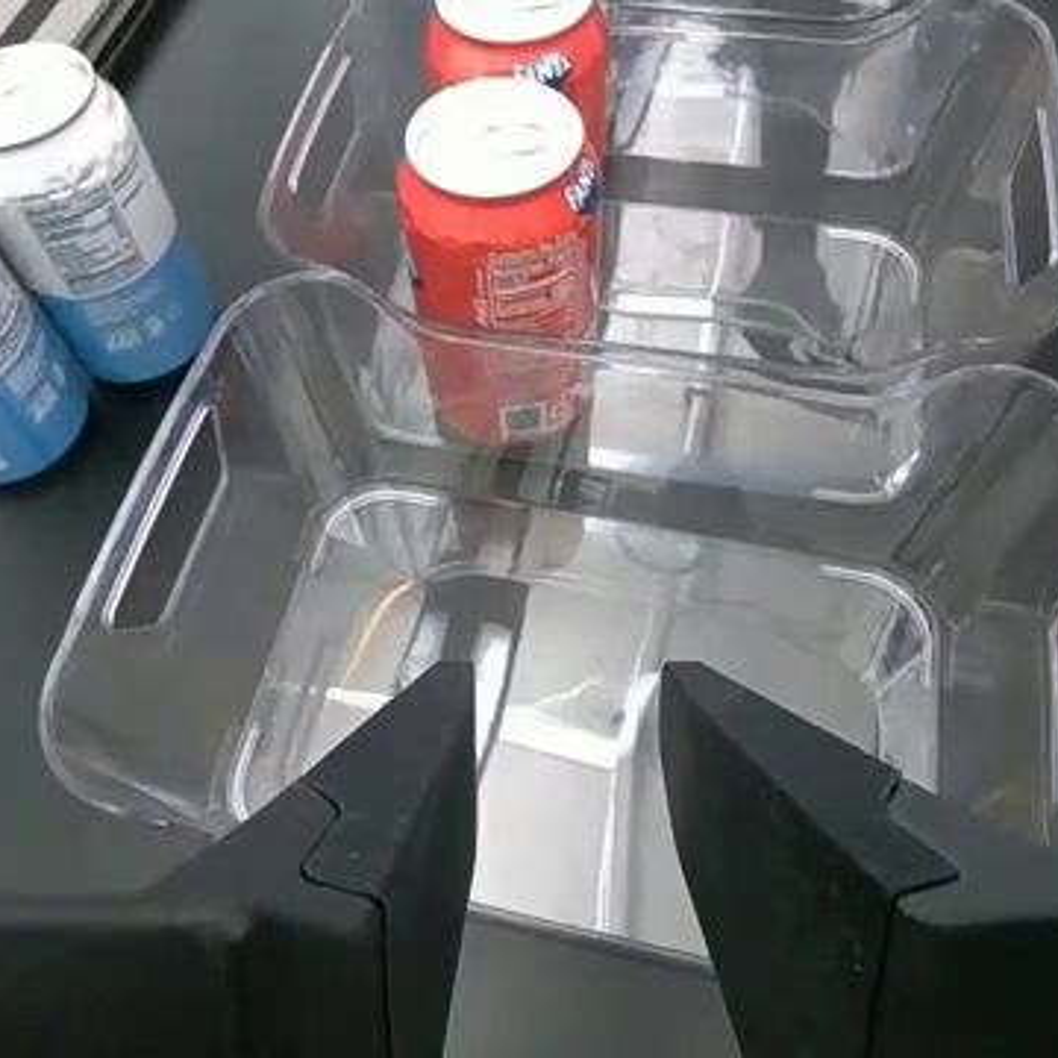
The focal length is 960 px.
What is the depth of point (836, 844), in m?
0.064
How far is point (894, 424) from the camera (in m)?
0.294
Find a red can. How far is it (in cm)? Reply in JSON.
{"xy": [498, 174], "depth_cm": 27.9}
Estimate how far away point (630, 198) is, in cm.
45.2
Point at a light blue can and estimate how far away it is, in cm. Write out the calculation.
Location: (54, 174)
Edges: (9, 259), (151, 164)
Size in the image = sqrt((151 - 9)^2 + (259 - 164)^2) = 171 px
Physical size ≈ 6.0 cm
Depth = focal length * physical size / size in the image = 960 * 6.0 / 171 = 33.7 cm
